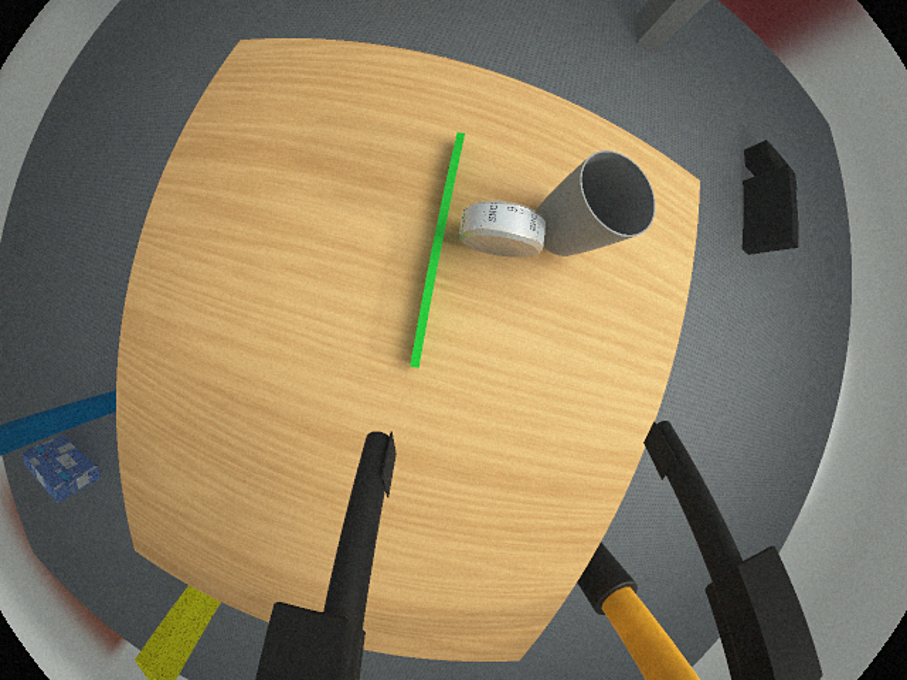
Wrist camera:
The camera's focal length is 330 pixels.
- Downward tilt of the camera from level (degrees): 83
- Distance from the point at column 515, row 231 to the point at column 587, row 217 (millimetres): 65
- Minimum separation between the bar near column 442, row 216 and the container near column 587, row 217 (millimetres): 98
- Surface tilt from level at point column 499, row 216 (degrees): 18
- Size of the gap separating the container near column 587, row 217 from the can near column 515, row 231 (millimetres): 6
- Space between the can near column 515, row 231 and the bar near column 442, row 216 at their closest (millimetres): 17
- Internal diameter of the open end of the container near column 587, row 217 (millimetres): 78
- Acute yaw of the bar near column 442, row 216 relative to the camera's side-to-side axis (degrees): 79
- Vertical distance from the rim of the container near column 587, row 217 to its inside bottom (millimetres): 126
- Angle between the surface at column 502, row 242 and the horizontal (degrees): 89
